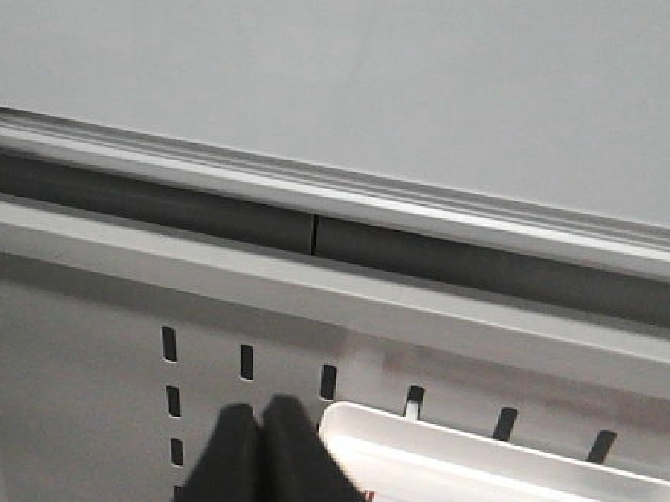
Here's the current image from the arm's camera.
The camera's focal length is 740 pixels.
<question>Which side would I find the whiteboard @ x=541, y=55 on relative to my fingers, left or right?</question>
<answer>Pretty sure it's right.</answer>
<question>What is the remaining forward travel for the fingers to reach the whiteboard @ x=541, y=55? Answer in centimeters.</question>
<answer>About 13.9 cm along the axis.</answer>
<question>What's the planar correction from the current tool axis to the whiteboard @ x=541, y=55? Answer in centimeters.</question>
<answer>It's 8.7 cm right and 4.7 cm up.</answer>
